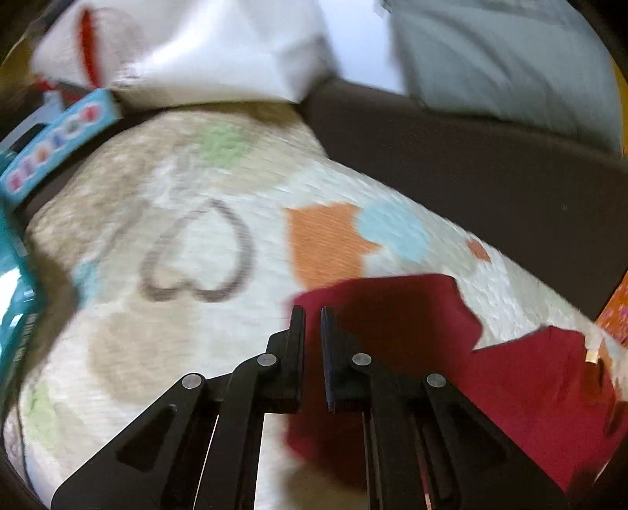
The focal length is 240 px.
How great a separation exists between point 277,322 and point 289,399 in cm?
11.9

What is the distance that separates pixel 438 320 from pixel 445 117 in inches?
9.25

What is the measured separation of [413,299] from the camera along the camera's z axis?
169 mm

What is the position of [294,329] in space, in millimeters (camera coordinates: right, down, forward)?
(-6, 28, 92)

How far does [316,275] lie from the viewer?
0.663 ft

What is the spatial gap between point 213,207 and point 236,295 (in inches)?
4.03

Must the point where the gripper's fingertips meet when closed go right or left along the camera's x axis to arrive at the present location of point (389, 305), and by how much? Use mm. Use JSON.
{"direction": "right", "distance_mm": 56}

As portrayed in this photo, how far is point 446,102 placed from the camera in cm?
21.1

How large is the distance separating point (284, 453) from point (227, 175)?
0.286 meters

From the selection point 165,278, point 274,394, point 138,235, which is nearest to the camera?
point 274,394

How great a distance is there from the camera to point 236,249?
207 mm

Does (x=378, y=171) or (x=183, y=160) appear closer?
(x=183, y=160)

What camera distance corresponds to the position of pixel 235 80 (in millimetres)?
224

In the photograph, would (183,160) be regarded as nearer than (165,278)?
No

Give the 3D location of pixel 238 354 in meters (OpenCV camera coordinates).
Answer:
(-0.054, 0.072, 0.163)

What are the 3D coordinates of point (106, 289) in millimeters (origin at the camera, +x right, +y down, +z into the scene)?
(-201, 31, 172)

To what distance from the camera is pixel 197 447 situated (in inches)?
1.79

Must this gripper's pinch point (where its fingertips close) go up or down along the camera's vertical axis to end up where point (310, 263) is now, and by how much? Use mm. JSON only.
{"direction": "up", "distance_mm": 30}

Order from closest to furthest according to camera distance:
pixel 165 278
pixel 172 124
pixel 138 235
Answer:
1. pixel 165 278
2. pixel 138 235
3. pixel 172 124

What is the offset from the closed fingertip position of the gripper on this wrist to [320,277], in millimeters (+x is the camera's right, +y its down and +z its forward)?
(8, -18, 71)

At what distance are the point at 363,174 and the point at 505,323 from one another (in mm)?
267

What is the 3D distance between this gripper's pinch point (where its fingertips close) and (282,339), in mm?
44

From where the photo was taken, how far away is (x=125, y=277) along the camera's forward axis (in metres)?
0.182

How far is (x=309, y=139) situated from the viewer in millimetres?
323

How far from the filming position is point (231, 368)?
0.157 meters

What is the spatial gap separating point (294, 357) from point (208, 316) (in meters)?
0.123

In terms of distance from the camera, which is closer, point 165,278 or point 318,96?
point 165,278
